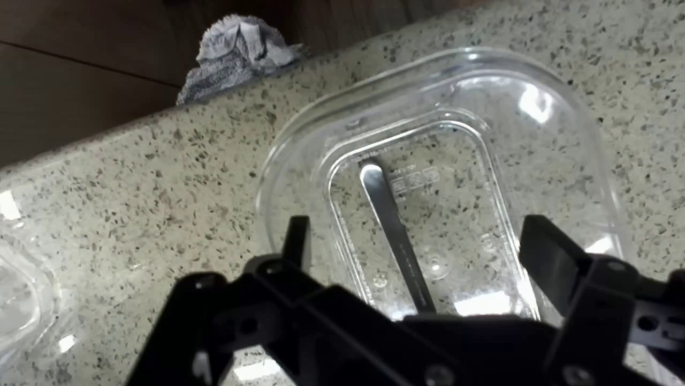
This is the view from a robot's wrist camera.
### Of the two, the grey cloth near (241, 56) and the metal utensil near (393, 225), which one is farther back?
The grey cloth

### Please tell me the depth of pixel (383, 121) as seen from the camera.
220 mm

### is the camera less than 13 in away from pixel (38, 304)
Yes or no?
Yes

